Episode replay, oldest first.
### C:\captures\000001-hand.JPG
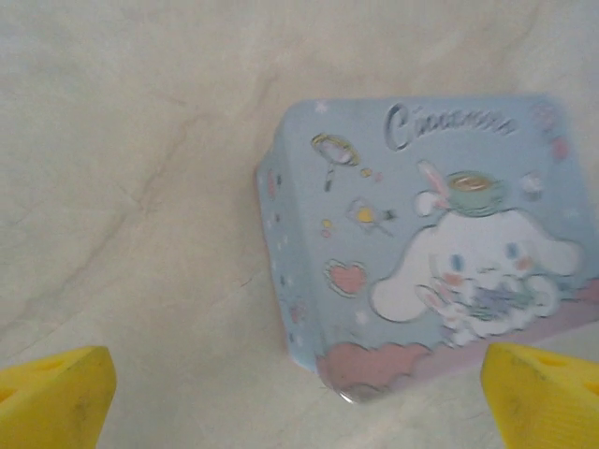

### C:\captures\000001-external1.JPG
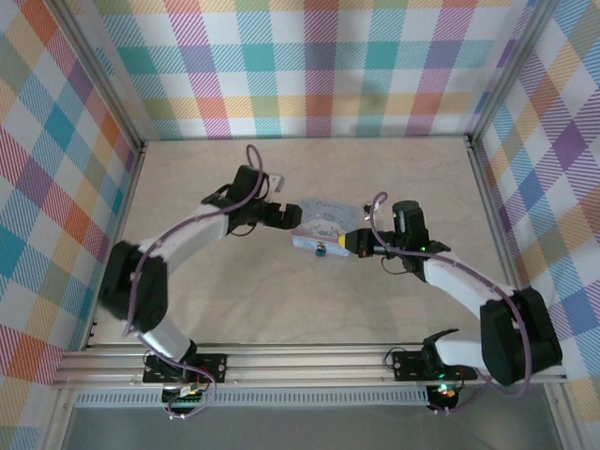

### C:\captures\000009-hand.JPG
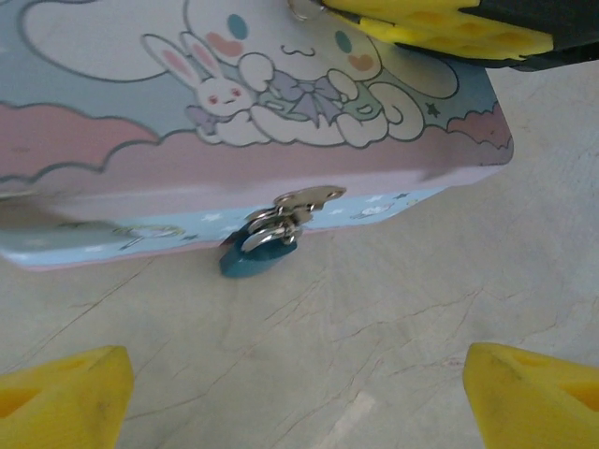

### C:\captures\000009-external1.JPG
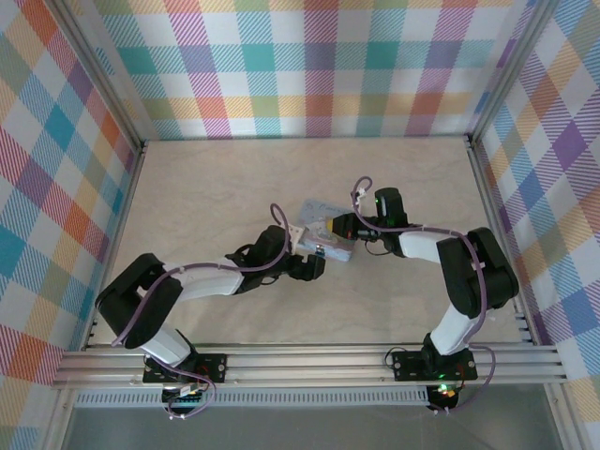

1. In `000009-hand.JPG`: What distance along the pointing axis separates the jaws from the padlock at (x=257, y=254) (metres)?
0.044 m.
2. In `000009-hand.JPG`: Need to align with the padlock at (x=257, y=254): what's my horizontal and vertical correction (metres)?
Approximately 0.013 m to the left and 0.006 m up.
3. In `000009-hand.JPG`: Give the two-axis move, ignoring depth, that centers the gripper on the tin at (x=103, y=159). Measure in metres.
0.039 m to the left and 0.052 m up, then it's aligned.
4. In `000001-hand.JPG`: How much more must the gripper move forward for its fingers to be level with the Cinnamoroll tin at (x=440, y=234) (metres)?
Approx. 0.082 m.
